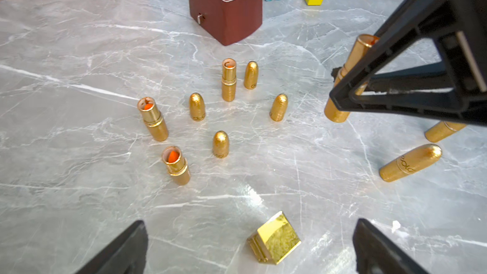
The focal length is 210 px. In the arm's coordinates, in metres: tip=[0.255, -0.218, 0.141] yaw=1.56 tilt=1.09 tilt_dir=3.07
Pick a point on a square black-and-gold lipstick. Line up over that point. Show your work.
Square black-and-gold lipstick: at (273, 238)
Where the gripper would land: (235, 251)
Offset right in the picture ≈ 0.022 m
Offset up in the picture ≈ 0.003 m
Picture right, in the arm's axes = (cos(yaw), sin(yaw)) = (cos(1.56), sin(1.56)) = (0.011, 1.000)
Picture up, in the arm's axes = (-sin(yaw), cos(yaw)) = (-1.000, 0.011)
Move = offset right × picture right + offset up × picture up = 0.022 × (0.011, 1.000) + 0.003 × (-1.000, 0.011) = (-0.003, 0.022) m
Goal = tip + move = (0.255, -0.218) + (-0.003, 0.022) = (0.252, -0.196) m
Distance to move = √((-0.003)² + 0.022²) = 0.022 m
Lined up to begin with (within 0.02 m)? 0.022 ≥ 0.02, so no
